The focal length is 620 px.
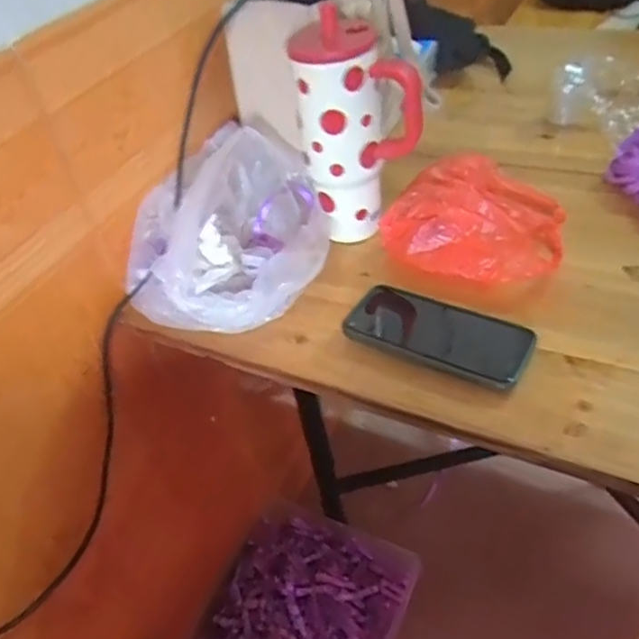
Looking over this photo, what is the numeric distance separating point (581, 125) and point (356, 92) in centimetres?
37.4

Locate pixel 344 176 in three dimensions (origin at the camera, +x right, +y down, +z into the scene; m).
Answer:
(0.026, -0.148, 0.632)

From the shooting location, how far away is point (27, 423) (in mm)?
599

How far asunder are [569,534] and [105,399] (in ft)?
3.079

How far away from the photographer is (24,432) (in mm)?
598

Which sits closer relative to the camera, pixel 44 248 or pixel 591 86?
pixel 44 248

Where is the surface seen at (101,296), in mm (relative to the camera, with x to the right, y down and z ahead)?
(-236, -24, 659)

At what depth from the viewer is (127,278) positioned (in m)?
0.673

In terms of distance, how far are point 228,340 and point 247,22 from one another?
1.145 feet

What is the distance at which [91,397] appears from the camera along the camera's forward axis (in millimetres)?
661

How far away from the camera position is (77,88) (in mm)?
576

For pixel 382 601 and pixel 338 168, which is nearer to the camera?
pixel 338 168

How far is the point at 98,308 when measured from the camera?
65.9 cm

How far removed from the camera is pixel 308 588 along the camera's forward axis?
3.275ft

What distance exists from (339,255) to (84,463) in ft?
1.181

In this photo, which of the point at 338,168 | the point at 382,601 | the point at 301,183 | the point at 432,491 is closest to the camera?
the point at 338,168

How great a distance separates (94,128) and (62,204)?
3.18 inches

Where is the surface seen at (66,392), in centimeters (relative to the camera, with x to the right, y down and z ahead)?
(-26.2, 7.5, 63.1)

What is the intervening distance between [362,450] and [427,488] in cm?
24.7

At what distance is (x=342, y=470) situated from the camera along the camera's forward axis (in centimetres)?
110.8

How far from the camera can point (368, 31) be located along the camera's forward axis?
0.556m

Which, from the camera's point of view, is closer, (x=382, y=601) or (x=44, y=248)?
(x=44, y=248)

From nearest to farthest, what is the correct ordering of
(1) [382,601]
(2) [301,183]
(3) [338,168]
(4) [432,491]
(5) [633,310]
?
(5) [633,310]
(3) [338,168]
(2) [301,183]
(1) [382,601]
(4) [432,491]
